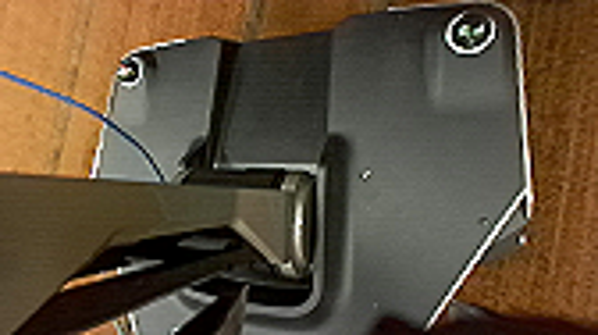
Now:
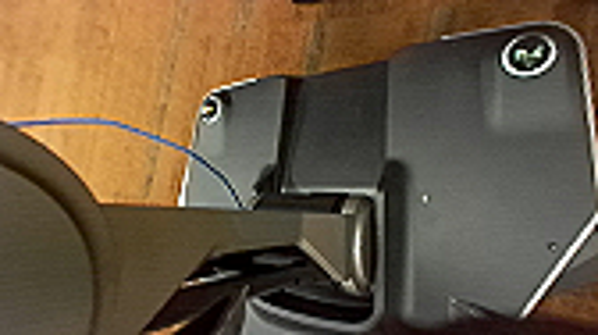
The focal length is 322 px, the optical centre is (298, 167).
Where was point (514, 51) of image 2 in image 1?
[457, 27]
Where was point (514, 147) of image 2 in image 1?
[452, 125]
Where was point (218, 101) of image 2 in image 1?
[140, 62]
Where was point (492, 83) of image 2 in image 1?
[435, 59]
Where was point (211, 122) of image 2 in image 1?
[131, 87]
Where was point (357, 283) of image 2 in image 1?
[296, 265]
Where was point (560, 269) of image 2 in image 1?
[490, 241]
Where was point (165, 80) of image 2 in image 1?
[77, 39]
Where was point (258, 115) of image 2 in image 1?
[187, 82]
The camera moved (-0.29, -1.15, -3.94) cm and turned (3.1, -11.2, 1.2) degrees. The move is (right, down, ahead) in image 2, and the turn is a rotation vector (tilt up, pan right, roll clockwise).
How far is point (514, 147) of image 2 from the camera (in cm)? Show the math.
Same point in image 1: (452, 125)
Lens distortion: small
Corrected for the turn = (452, 125) rotated by (-3.1, 11.2, -1.2) degrees = (536, 134)
Parallax in x = 536 - 514 = 22 px
Pixels from centre = 536 - 298 = 238 px
Depth = (focal length * move right - pixels from centre * move ahead) / parallax = (322 * (-0.29) - 238 * (-3.94)) / 22 = (-93.38 - (-937.72)) / 22 = 844.34 / 22 = 38.4 cm
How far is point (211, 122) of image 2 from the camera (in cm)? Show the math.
Same point in image 1: (131, 87)
Lens distortion: small
Corrected for the turn = (131, 87) rotated by (-3.1, 11.2, -1.2) degrees = (204, 113)
Parallax in y = 113 - 122 = -9 px, too small to triangulate
Depth by eye ~ 65.6 cm
